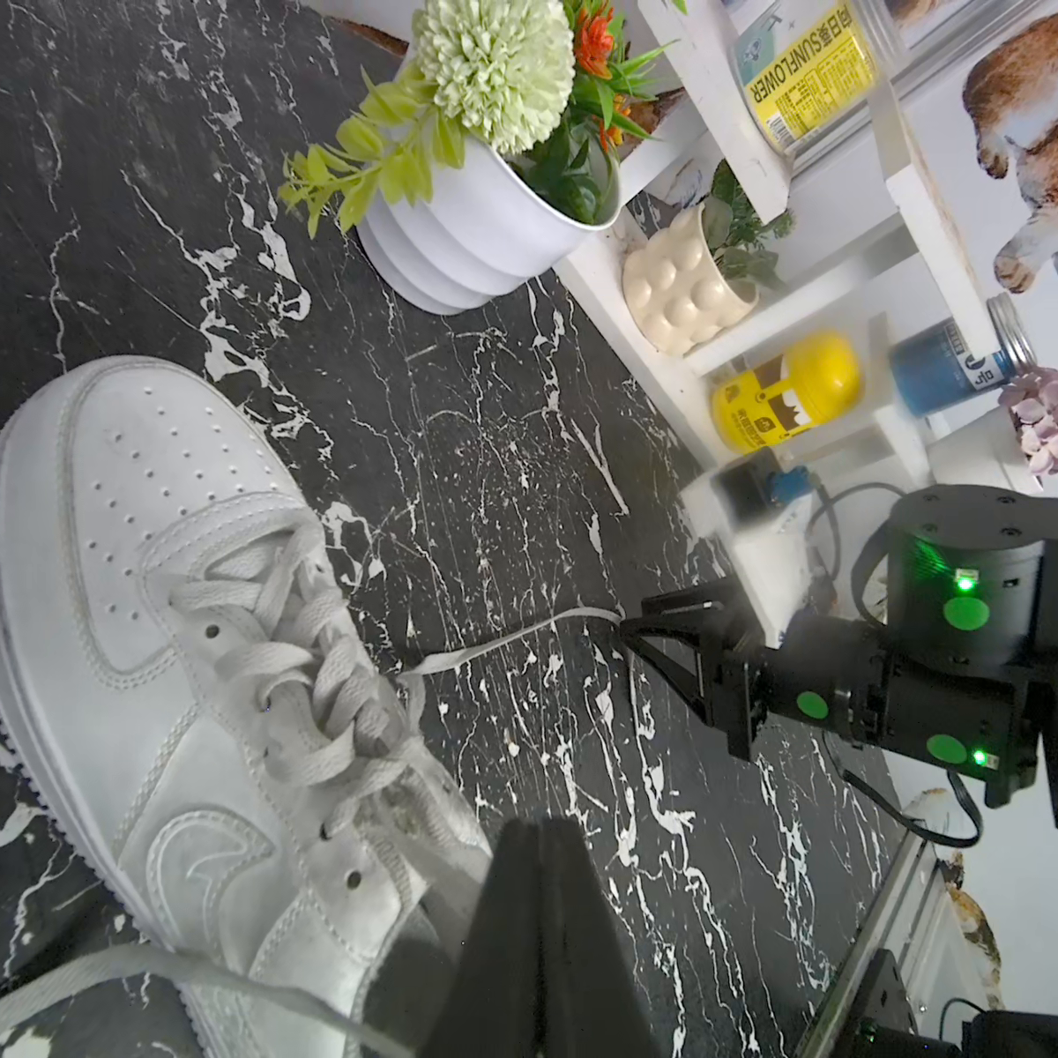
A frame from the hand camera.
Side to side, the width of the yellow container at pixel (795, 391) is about 2.5 inches.
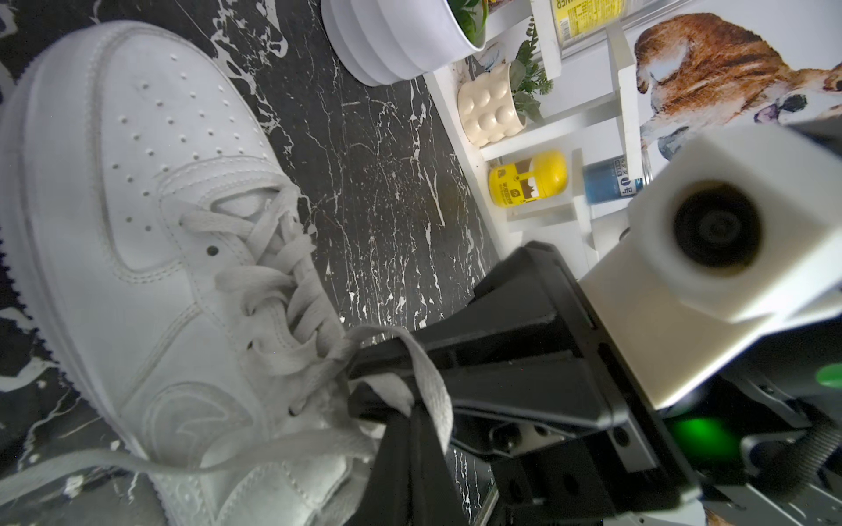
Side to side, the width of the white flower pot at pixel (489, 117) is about 3.1 inches.
